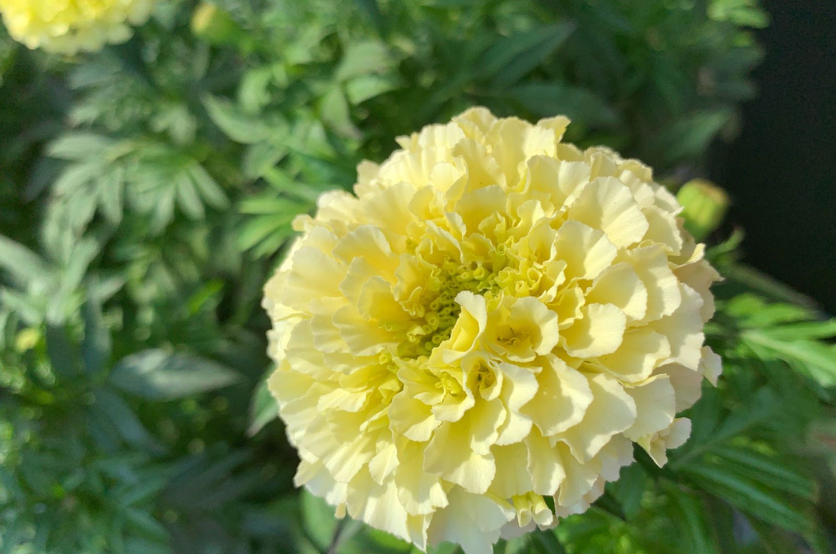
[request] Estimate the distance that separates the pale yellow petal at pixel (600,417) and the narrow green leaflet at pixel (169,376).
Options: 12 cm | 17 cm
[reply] 12 cm
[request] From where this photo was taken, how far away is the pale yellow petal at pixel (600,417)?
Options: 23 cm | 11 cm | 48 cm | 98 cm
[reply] 11 cm
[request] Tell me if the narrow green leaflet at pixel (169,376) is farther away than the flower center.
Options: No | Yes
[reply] Yes
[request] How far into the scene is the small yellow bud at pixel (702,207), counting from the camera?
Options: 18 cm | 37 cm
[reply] 18 cm
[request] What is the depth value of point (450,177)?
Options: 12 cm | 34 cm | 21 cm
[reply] 12 cm
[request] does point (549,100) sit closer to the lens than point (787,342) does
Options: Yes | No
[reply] No
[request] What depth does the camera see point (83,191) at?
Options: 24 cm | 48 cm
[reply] 24 cm
